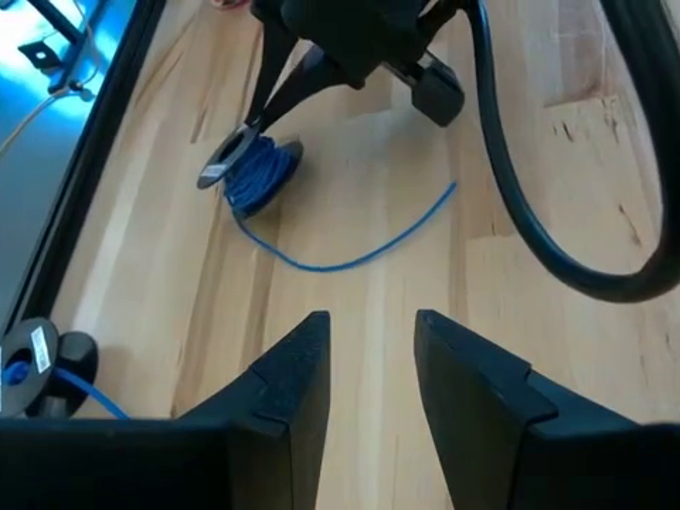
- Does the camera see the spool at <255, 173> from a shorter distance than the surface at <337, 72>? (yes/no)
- no
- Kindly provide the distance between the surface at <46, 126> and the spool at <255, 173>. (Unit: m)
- 2.615 m
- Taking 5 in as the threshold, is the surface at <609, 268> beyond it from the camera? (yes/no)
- yes
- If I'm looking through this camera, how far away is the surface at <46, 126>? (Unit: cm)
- 235.4 cm
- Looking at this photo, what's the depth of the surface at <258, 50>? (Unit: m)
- 0.418 m
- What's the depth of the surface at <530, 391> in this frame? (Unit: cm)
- 6.7 cm
